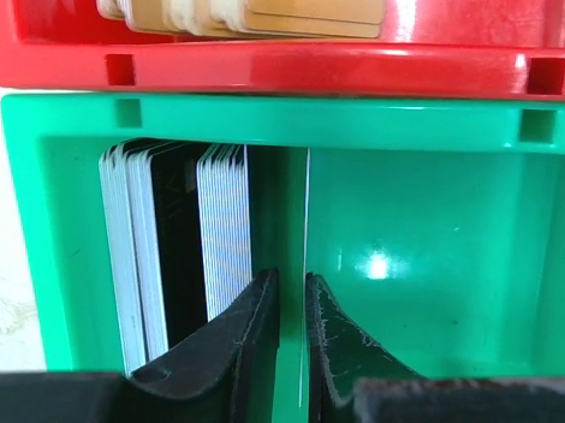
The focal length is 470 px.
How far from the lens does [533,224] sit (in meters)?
0.170

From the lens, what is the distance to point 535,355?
0.589ft

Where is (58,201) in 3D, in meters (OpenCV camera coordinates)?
(-0.060, -0.003, 0.130)

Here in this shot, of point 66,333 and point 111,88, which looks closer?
point 111,88

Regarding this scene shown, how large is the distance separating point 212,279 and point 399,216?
0.078m

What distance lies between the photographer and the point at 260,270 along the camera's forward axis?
5.73 inches

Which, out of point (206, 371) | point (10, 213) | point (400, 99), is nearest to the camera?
point (206, 371)

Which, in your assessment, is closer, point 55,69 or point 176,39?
point 55,69

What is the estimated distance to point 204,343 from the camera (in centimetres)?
9.1

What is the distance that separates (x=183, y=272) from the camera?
5.97 inches

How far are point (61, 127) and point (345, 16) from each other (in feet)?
0.301

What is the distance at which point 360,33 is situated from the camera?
6.11 inches

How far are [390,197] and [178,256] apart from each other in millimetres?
82

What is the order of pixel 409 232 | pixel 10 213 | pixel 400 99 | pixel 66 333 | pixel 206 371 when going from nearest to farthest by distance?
1. pixel 206 371
2. pixel 400 99
3. pixel 66 333
4. pixel 409 232
5. pixel 10 213

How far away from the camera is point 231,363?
0.263 feet

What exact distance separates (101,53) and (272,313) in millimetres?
76

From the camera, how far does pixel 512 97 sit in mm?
90

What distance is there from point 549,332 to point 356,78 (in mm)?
132

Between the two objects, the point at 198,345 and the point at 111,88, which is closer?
the point at 198,345

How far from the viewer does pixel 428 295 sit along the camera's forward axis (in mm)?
187

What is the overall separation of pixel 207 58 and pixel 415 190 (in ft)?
0.335

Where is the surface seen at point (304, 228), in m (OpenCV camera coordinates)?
(0.009, 0.007, 0.185)

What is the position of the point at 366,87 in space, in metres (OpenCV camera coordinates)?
(0.017, -0.026, 0.097)
